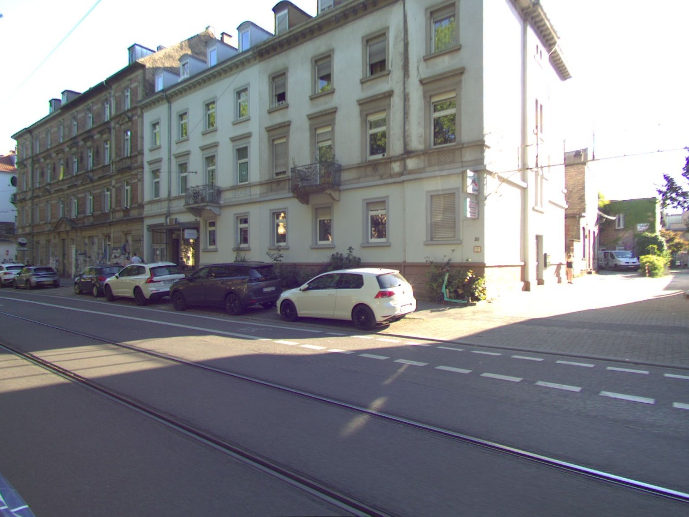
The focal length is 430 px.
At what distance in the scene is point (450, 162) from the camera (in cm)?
1585

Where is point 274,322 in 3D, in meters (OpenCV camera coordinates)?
(-2.03, 1.81, 12.33)

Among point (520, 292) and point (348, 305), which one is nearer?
point (348, 305)

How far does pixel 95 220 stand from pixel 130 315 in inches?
1004

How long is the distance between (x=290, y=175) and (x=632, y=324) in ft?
49.9

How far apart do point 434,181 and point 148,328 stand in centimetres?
1112

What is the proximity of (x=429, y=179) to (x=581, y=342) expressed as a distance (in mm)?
9113

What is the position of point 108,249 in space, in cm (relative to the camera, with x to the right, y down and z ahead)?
(-1910, -69, 3394)

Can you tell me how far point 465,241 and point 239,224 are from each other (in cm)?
1313

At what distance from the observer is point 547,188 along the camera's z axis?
71.8 feet

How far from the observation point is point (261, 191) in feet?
73.3

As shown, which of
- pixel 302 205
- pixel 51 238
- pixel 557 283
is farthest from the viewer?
pixel 51 238

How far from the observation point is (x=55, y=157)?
39.4 m

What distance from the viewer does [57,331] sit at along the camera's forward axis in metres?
9.33

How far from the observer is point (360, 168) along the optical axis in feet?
60.5

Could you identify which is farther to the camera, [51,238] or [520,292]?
[51,238]

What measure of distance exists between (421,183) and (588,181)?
84.5 ft

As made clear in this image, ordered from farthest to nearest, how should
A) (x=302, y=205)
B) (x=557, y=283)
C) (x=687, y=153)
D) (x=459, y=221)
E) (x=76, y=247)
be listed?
(x=76, y=247)
(x=557, y=283)
(x=302, y=205)
(x=459, y=221)
(x=687, y=153)

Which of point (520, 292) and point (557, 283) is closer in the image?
point (520, 292)

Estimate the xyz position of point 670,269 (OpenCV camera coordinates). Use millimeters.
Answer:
(26222, 884, 35861)

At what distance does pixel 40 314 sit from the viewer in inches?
498

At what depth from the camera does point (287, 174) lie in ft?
69.1

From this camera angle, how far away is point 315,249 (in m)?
20.0
